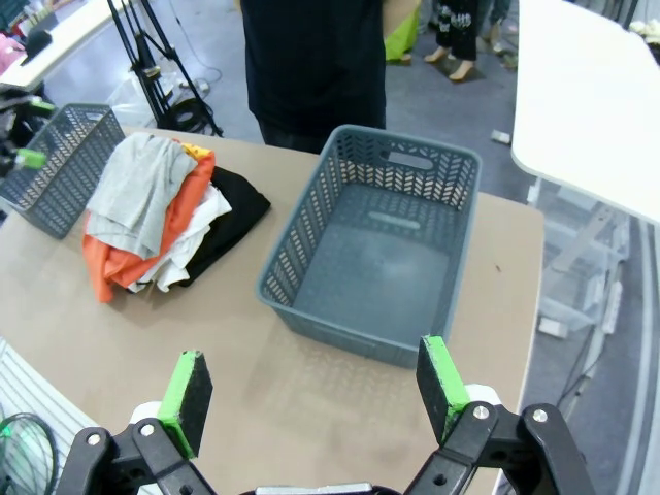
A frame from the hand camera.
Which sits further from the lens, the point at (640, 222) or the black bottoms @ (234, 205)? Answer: the point at (640, 222)
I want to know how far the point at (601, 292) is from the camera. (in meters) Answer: 1.267 meters
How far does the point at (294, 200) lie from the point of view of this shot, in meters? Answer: 0.644 meters
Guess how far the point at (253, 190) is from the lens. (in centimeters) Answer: 62.4 centimeters
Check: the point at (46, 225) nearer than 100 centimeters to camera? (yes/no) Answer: yes
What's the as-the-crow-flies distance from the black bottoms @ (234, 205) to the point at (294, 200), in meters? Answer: 0.104 meters
